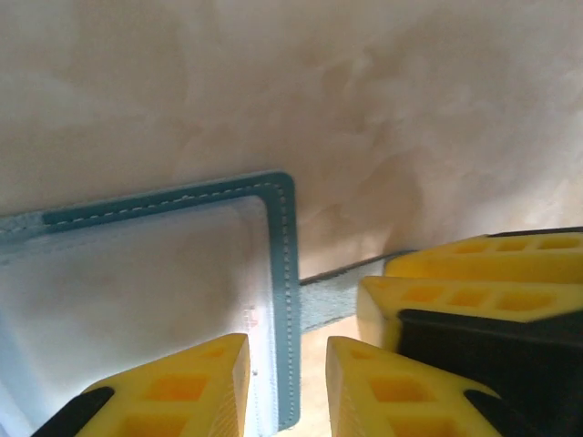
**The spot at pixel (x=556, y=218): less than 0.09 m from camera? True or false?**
False.

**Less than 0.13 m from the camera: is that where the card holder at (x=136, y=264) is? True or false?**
True.

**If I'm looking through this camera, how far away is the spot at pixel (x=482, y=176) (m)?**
The depth of the spot at pixel (x=482, y=176) is 0.135 m.

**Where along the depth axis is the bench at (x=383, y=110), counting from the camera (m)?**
In camera coordinates, the bench at (x=383, y=110) has a depth of 0.103 m.

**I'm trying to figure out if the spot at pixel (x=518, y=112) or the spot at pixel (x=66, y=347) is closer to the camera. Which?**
Looking at the spot at pixel (x=518, y=112) and the spot at pixel (x=66, y=347), the camera sits closer to the spot at pixel (x=66, y=347).

